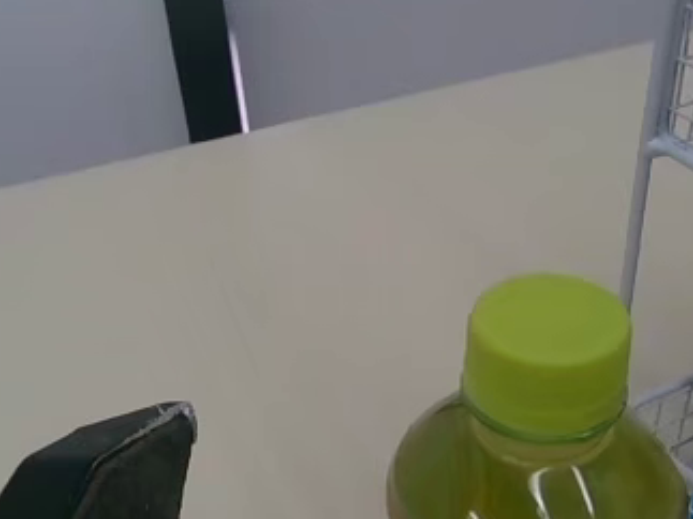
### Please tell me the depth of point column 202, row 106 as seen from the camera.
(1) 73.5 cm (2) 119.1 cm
1

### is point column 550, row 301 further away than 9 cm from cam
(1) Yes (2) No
1

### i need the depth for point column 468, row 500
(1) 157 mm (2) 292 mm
1

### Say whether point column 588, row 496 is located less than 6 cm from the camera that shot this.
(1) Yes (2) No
2

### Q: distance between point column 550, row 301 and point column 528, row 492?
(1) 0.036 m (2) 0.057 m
1

